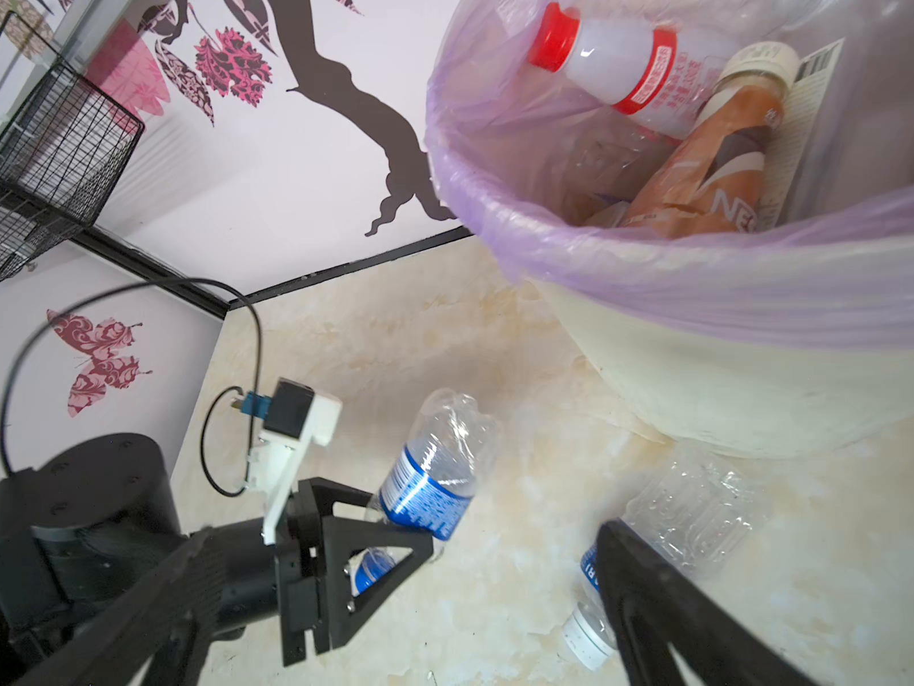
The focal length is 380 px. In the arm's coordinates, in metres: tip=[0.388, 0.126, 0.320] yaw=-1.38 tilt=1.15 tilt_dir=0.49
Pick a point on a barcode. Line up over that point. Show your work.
Barcode: pixel (814, 63)
Going straight down, the gripper lands at: (611, 584)
Offset right in the picture ≈ 0.183 m
Offset up in the picture ≈ 0.199 m
Picture right, in the arm's axes = (cos(yaw), sin(yaw)) = (cos(-1.38), sin(-1.38)) = (0.190, -0.982)
Picture up, in the arm's axes = (-sin(yaw), cos(yaw)) = (0.982, 0.190)
Move = offset right * picture right + offset up * picture up = 0.183 * (0.190, -0.982) + 0.199 * (0.982, 0.190) = (0.230, -0.142) m
Target = tip + move = (0.388, 0.126) + (0.230, -0.142) = (0.618, -0.016) m
Distance to move = sqrt(0.230^2 + (-0.142)^2) = 0.270 m
Already lined up (within 0.02 m)? 0.270 >= 0.02, so no
